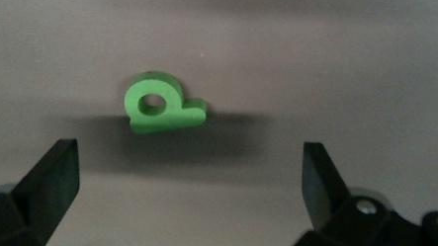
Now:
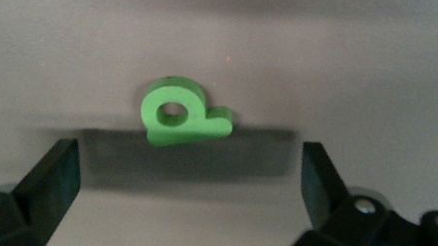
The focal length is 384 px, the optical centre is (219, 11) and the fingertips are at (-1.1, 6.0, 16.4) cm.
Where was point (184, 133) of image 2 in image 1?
[163, 121]
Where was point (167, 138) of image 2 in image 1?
[148, 126]
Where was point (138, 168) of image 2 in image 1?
[123, 153]
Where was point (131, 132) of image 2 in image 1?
[115, 121]
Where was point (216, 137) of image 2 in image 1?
[192, 125]
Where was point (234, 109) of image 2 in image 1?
[209, 100]
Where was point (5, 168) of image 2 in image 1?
[5, 155]
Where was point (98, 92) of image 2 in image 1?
[87, 85]
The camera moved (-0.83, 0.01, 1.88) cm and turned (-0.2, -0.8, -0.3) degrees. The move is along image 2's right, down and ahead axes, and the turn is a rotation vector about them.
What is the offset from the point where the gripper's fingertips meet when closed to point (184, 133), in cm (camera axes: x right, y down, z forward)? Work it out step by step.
In image 1: (163, 121)
Lens distortion: small
With the camera's turn undone = (163, 121) rotated by (0.2, 0.8, 0.3) degrees = (168, 119)
Parallax in x = 168 - 184 = -16 px
Pixels from centre = 168 - 219 = -51 px
Depth = (focal length · move right - pixels from centre · move ahead) / parallax = (384 · (-0.83) - (-51) · 1.88) / (-16) = (-318.72 - (-95.88)) / (-16) = -222.84 / (-16) = 13.9 cm
Right of the camera = (x - centre x) · depth / focal length = (184 - 219) · 13.9 / 384 = -1.3 cm
Down from the camera = (y - centre y) · depth / focal length = (133 - 11) · 13.9 / 384 = 4.4 cm
From the fingertips = (right, down, depth) - fingertips = (-1.3, 4.4, 13.9) - (-1.1, 6.0, 16.4) = (-0.2, -1.6, -2.5) cm
Would closing now pinch that exact spot? no
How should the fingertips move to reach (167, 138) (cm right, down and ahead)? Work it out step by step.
In image 1: (148, 126)
Lens distortion: small
With the camera's turn undone = (148, 126) rotated by (0.2, 0.8, 0.3) degrees = (153, 124)
Parallax in x = 153 - 167 = -14 px
Pixels from centre = 153 - 219 = -66 px
Depth = (focal length · move right - pixels from centre · move ahead) / parallax = (384 · (-0.83) - (-66) · 1.88) / (-14) = (-318.72 - (-124.08)) / (-14) = -194.64 / (-14) = 13.9 cm
Right of the camera = (x - centre x) · depth / focal length = (167 - 219) · 13.9 / 384 = -1.9 cm
Down from the camera = (y - centre y) · depth / focal length = (138 - 11) · 13.9 / 384 = 4.6 cm
From the fingertips = (right, down, depth) - fingertips = (-1.9, 4.6, 13.9) - (-1.1, 6.0, 16.4) = (-0.8, -1.4, -2.5) cm
Would closing now pinch that exact spot? maybe
